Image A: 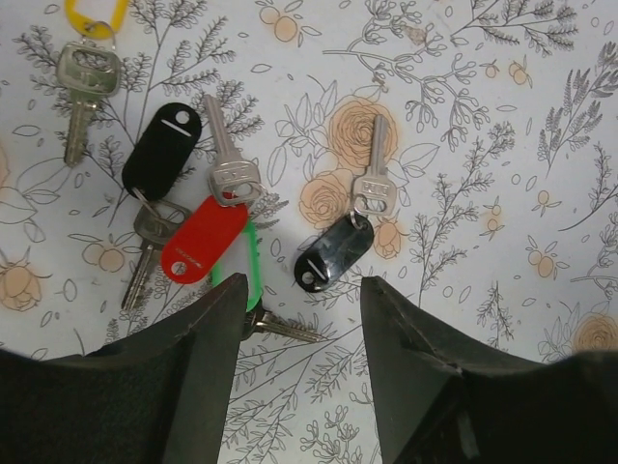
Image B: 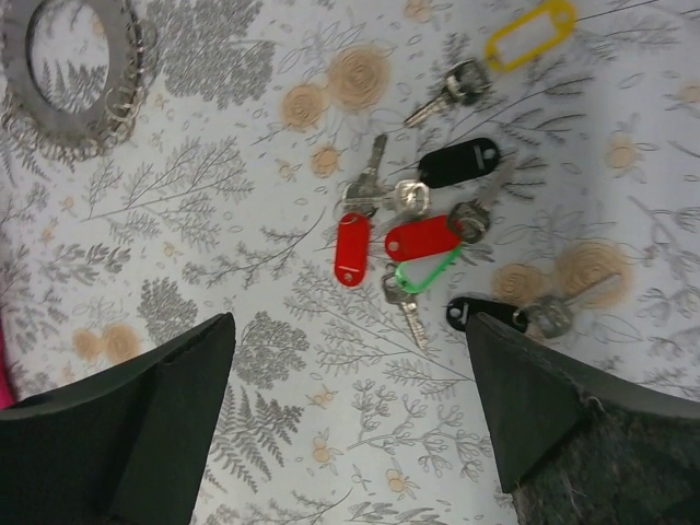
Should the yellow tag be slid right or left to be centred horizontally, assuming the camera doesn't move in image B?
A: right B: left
B
